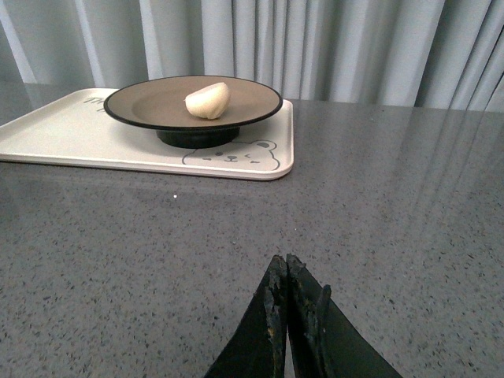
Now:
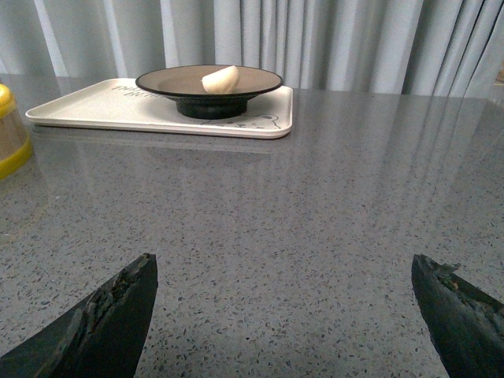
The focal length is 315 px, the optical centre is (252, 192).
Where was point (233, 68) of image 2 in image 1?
[222, 85]
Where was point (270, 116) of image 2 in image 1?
[267, 144]
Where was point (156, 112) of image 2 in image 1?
[131, 137]
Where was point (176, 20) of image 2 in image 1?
[157, 21]
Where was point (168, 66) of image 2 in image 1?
[149, 74]
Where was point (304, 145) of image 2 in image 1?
[308, 189]
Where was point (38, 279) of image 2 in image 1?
out of view
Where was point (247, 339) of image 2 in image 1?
out of view
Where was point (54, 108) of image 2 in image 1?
[7, 134]
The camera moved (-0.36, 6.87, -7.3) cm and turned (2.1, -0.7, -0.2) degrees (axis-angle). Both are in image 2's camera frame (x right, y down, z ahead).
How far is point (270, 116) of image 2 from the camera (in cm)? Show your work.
In image 1: (267, 144)
Lens distortion: small
With the camera's turn undone = (267, 144) rotated by (-2.1, 0.7, 0.2) degrees = (271, 156)
Parallax in y = 156 - 116 = 40 px
Pixels from centre = 156 - 192 = -36 px
Depth = (focal length × move down - pixels from centre × move ahead) / parallax = (315 × 6.87 - (-36) × (-7.3)) / 40 = (2164.05 - 262.8) / 40 = 1901.25 / 40 = 47.5 cm
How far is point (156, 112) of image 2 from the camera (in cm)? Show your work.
In image 1: (131, 137)
Lens distortion: small
With the camera's turn undone = (131, 137) rotated by (-2.1, 0.7, 0.2) degrees = (136, 149)
Parallax in y = 149 - 112 = 37 px
Pixels from centre = 149 - 192 = -43 px
Depth = (focal length × move down - pixels from centre × move ahead) / parallax = (315 × 6.87 - (-43) × (-7.3)) / 37 = (2164.05 - 313.9) / 37 = 1850.15 / 37 = 50.0 cm
